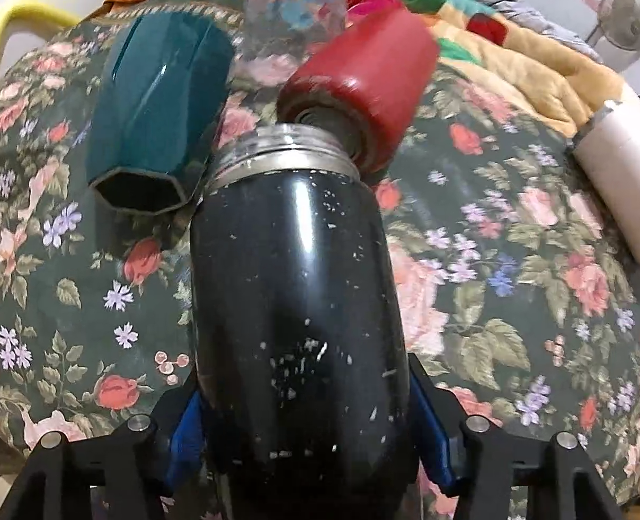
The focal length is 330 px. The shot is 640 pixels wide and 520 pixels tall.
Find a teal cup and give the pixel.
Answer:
(156, 110)

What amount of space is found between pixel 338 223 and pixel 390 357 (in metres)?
0.038

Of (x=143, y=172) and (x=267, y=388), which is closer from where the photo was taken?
(x=267, y=388)

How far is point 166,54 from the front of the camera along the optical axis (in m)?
0.108

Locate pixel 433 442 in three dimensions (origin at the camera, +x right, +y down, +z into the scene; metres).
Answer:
(0.030, 0.048, 0.073)

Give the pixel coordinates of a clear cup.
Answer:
(293,4)

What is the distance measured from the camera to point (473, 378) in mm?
137

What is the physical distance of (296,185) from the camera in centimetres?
8.5

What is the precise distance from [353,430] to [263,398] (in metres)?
0.022

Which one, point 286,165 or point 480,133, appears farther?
point 480,133

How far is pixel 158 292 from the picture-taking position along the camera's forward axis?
132 mm

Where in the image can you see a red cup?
(362, 89)

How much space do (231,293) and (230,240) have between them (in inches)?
0.55

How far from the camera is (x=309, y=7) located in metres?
0.148

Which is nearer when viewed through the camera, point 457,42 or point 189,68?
point 189,68

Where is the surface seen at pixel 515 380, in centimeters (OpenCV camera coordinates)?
(10.3, 6.2, 14.0)

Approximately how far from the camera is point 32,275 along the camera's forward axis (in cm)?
12.3

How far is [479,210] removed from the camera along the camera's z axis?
0.175 m

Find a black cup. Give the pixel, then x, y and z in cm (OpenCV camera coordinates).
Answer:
[293, 280], at (-0.6, 0.5, 7.7)

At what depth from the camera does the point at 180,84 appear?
4.41 inches

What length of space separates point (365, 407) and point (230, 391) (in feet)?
0.108
